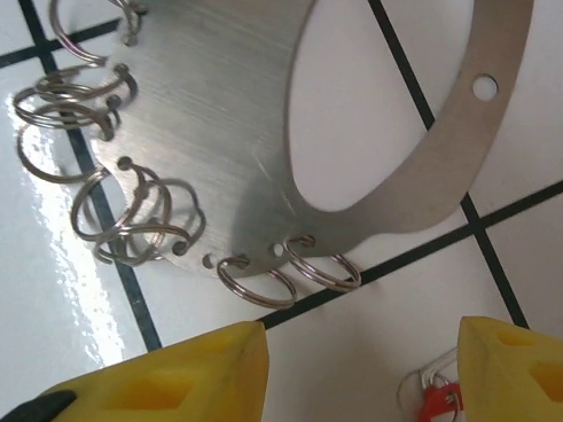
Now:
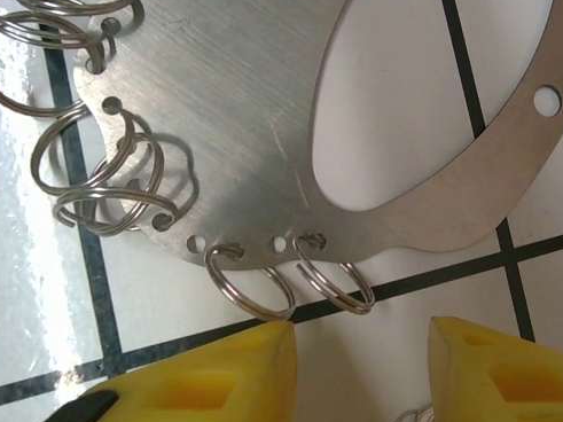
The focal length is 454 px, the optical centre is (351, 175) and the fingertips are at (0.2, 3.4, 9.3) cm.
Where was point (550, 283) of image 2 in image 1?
[519, 243]
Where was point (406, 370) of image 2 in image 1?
[406, 337]
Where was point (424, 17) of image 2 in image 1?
[366, 40]
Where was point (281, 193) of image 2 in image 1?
[271, 207]
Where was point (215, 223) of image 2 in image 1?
[222, 241]
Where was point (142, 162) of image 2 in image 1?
[157, 203]
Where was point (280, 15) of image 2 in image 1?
[244, 64]
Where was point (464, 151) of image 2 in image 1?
[420, 144]
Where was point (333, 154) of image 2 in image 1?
[308, 168]
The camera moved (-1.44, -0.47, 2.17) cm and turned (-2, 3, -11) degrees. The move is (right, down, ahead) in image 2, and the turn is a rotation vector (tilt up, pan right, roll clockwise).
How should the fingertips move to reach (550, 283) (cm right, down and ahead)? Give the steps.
In image 1: (519, 243)
Lens distortion: small
Without the rotation = (519, 243) rotated by (2, -3, 11) degrees = (478, 254)
Shift in x = 478 - 550 = -72 px
Pixels from centre = 478 - 351 = 127 px
Depth = (focal length * move right - pixels from centre * move ahead) / shift = (454 * (-1.44) - 127 * 2.17) / (-72) = (-653.76 - 275.59) / (-72) = -929.35 / (-72) = 12.9 cm
Right of the camera = (x - centre x) * depth / focal length = (550 - 351) * 12.9 / 454 = 5.7 cm
Down from the camera = (y - centre y) * depth / focal length = (283 - 175) * 12.9 / 454 = 3.1 cm
Offset = (right, down, depth) - fingertips = (5.7, 3.1, 12.9) - (0.2, 3.4, 9.3) = (5.5, -0.3, 3.6) cm
Between the fingers? no
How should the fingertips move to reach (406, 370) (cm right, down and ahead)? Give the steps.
In image 1: (406, 337)
Lens distortion: small
Without the rotation = (406, 337) rotated by (2, -3, 11) degrees = (352, 324)
Shift in x = 352 - 406 = -54 px
Pixels from centre = 352 - 351 = 1 px
Depth = (focal length * move right - pixels from centre * move ahead) / shift = (454 * (-1.44) - 1 * 2.17) / (-54) = (-653.76 - 2.17) / (-54) = -655.93 / (-54) = 12.1 cm
Right of the camera = (x - centre x) * depth / focal length = (406 - 351) * 12.1 / 454 = 1.5 cm
Down from the camera = (y - centre y) * depth / focal length = (370 - 175) * 12.1 / 454 = 5.2 cm
Offset = (right, down, depth) - fingertips = (1.5, 5.2, 12.1) - (0.2, 3.4, 9.3) = (1.3, 1.8, 2.8) cm
Between the fingers? no
